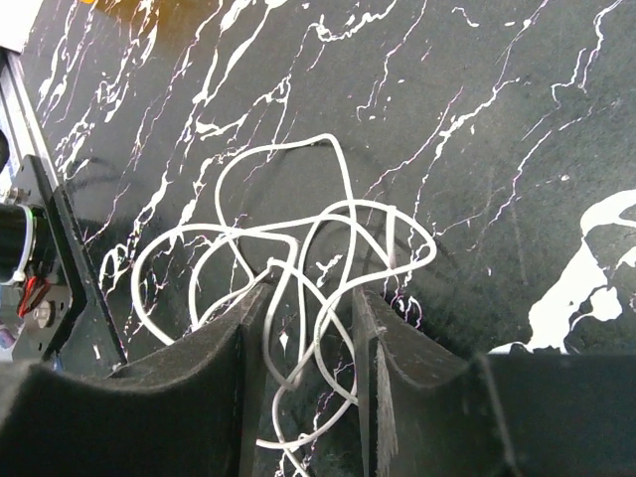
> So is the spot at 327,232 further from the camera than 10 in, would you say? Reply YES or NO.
NO
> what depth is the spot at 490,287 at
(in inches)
approximately 5.0 in
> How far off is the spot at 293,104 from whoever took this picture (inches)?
approximately 7.6 in
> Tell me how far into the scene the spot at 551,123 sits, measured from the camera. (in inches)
approximately 4.8 in
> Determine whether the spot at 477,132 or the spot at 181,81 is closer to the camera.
the spot at 477,132
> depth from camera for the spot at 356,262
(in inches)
approximately 6.2 in
